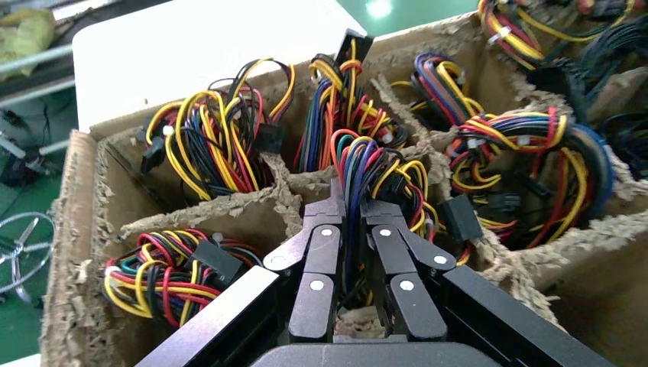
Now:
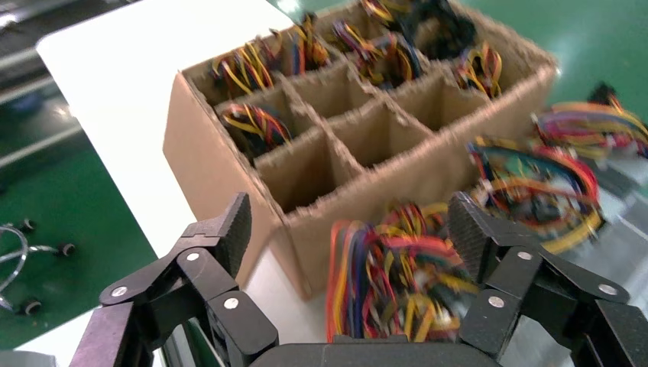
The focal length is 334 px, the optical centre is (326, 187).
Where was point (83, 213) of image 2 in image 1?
hidden
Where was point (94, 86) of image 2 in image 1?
[108, 92]
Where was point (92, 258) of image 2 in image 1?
hidden
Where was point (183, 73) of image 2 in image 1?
[93, 134]
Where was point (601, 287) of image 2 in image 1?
on the gripper
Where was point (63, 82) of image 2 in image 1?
[79, 83]
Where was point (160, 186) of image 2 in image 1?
hidden
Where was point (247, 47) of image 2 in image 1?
[210, 100]
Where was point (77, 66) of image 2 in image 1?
[100, 65]
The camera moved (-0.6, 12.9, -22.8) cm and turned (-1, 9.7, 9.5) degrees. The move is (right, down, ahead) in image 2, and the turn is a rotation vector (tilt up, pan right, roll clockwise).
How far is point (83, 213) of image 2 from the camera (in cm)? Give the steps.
Same point in image 1: hidden, so can't triangulate
Depth by eye ≈ 147.2 cm
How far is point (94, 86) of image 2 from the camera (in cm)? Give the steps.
Same point in image 1: (108, 92)
Lens distortion: small
Without the rotation = (108, 92) rotated by (1, -9.7, -9.5) degrees = (-1, 119)
Disparity in x = -1 − 94 = -95 px
Pixels from centre = -1 − 326 = -327 px
Depth = (focal length × move right − pixels from centre × move ahead) ÷ disparity = (334 × (-0.6) − (-327) × (-22.8)) ÷ (-95) = (-200.4 − 7455.6) ÷ (-95) = -7656 ÷ (-95) = 80.6 cm
